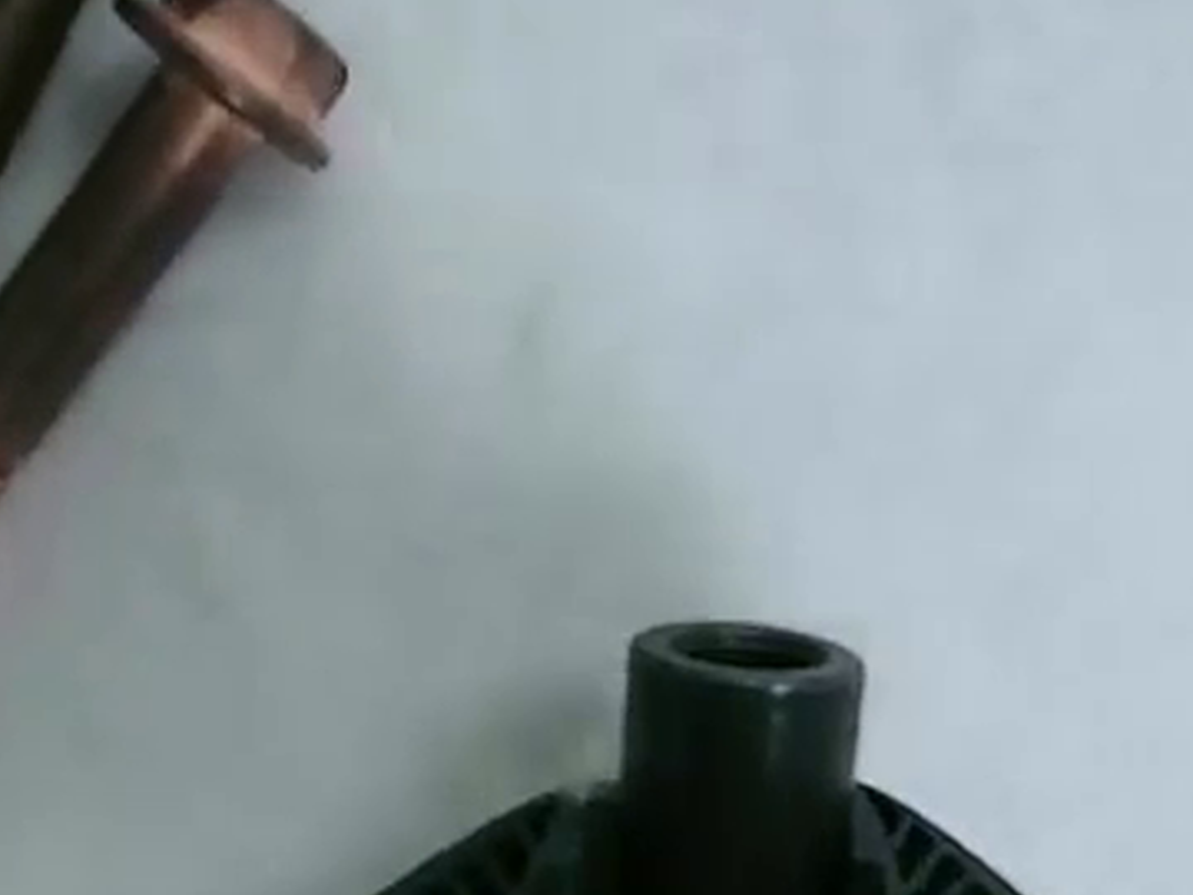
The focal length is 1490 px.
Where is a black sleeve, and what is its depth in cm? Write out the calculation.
Pixel: (737, 820)
Opposite edges: (618, 859), (849, 878)
Span in pixels = √((849 - 618)² + (878 - 859)²) = 232 px
True span ≈ 1.9 cm
Distance = focal length · true span / span in pixels = 1490 · 1.9 / 232 = 12.2 cm
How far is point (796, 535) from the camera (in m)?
0.14
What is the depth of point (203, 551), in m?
0.14
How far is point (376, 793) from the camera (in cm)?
14.0
